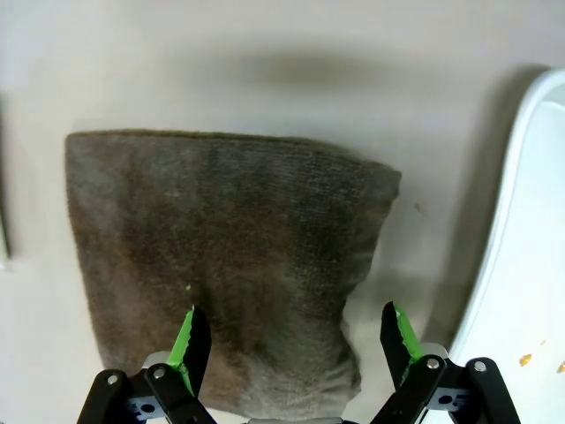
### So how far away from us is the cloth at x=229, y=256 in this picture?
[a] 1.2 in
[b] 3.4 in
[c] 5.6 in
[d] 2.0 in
[c] 5.6 in

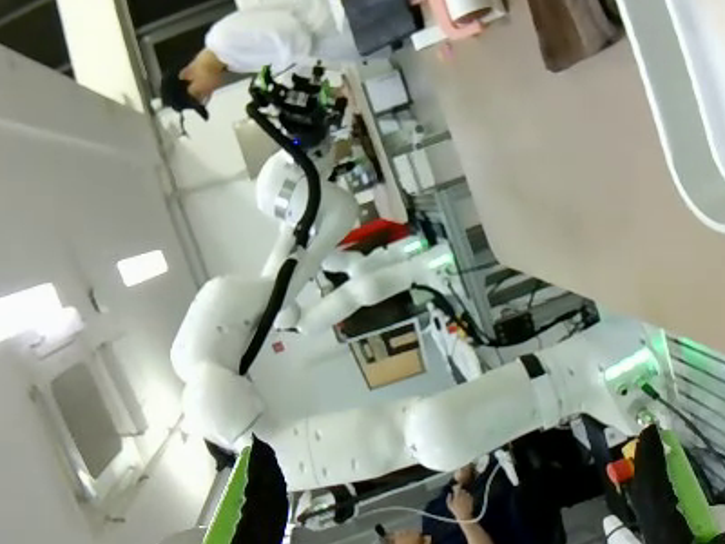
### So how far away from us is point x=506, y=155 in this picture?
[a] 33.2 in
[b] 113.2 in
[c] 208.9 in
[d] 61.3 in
[a] 33.2 in

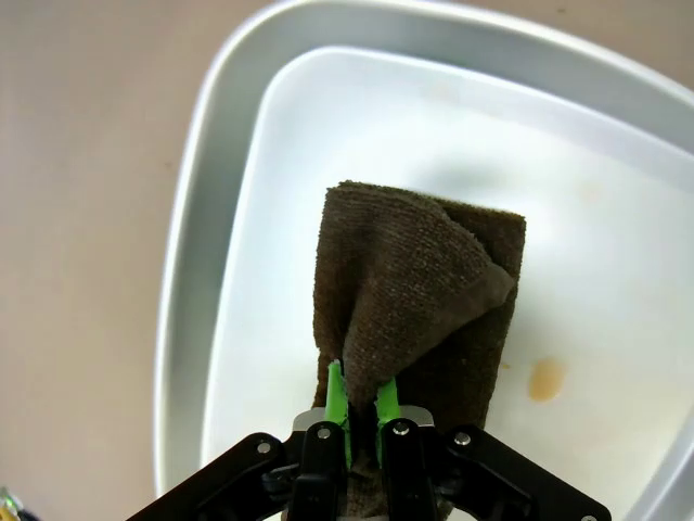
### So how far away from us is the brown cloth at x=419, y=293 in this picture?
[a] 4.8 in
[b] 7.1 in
[a] 4.8 in

